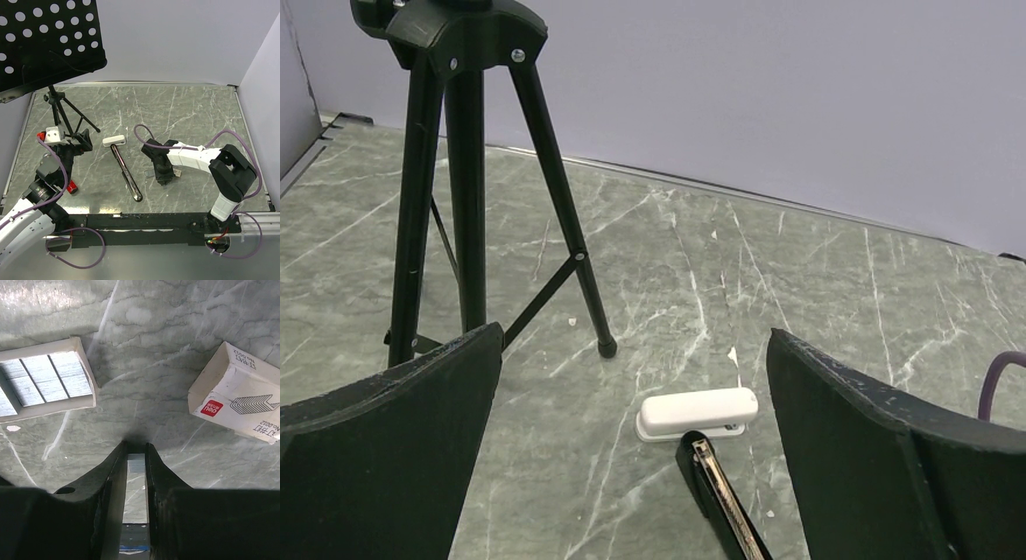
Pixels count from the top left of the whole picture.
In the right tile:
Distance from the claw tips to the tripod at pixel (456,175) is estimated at 16 cm.
